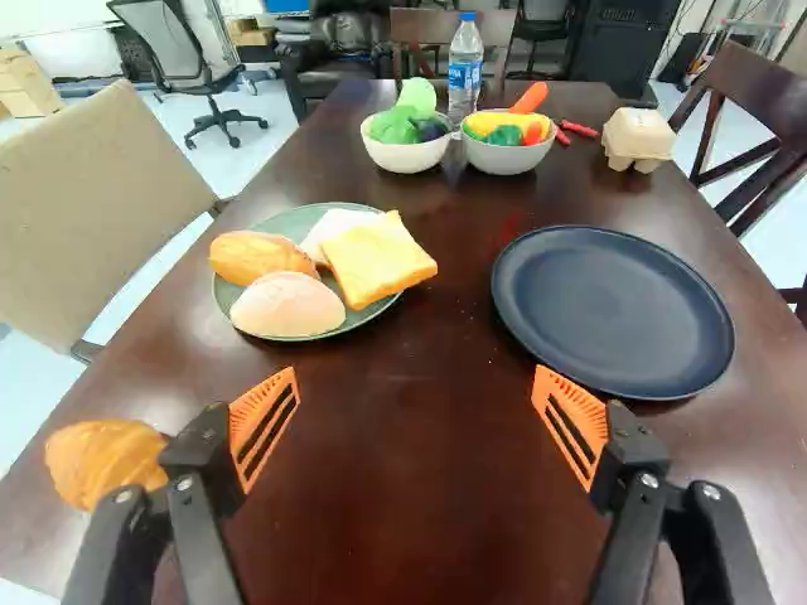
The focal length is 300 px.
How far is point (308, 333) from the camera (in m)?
0.313
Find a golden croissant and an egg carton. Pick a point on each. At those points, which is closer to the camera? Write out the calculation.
Golden croissant: pixel (106, 461), depth: about 21.8 cm
Egg carton: pixel (638, 136), depth: about 50.7 cm
Comparison: 21.8 < 50.7
Closer: golden croissant
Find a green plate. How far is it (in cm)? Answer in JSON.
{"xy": [303, 222], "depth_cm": 45.5}
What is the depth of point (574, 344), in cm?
31.7
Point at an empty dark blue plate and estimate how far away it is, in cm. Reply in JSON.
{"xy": [613, 310], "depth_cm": 34.5}
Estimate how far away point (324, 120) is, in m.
0.737
